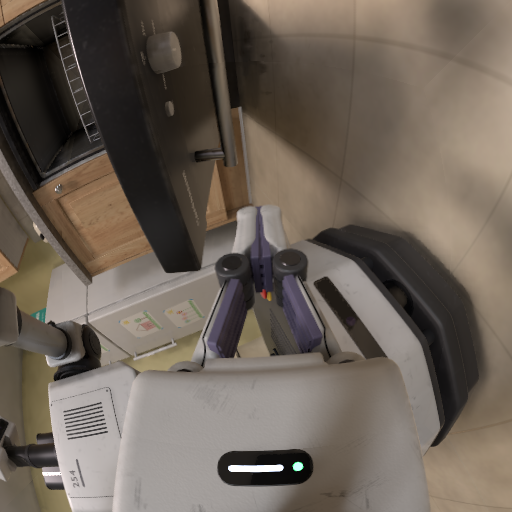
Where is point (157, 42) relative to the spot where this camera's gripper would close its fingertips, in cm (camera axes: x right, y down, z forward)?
(-8.4, -16.7, 0.4)

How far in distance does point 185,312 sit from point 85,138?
109.6cm

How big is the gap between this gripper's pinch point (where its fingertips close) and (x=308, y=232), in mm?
652

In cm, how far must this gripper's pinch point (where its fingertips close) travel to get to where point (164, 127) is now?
15.7

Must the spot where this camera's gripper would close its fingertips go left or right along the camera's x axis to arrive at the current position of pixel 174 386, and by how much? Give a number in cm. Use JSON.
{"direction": "left", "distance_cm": 2.2}

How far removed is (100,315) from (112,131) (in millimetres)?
1291

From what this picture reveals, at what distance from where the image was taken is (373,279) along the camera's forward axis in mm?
307

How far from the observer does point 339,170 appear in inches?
19.73

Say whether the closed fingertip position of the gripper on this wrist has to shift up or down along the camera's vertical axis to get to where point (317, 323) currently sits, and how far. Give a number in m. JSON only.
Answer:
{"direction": "down", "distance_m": 0.033}

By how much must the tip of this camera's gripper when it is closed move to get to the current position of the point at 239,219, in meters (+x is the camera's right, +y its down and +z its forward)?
(-0.012, -0.009, -0.006)

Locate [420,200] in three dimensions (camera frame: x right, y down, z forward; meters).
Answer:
(0.264, -0.089, 0.330)

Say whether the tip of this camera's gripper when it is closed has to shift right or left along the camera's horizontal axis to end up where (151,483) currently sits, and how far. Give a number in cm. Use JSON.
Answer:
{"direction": "left", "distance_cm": 2.5}

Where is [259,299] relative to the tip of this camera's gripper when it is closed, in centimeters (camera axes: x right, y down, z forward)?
(0.5, 10.5, 39.5)

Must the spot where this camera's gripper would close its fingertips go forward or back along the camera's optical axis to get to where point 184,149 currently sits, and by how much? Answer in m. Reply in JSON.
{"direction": "forward", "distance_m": 0.133}

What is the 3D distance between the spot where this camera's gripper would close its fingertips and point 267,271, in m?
0.030

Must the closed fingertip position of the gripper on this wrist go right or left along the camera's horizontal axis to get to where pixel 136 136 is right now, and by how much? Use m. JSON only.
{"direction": "left", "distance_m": 0.104}

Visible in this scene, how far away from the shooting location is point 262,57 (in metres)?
0.553

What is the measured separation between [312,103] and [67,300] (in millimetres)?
1624

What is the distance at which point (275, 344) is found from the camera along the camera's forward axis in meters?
0.549

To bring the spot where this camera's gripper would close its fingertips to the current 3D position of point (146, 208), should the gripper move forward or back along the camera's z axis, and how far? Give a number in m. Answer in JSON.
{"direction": "forward", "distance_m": 0.101}
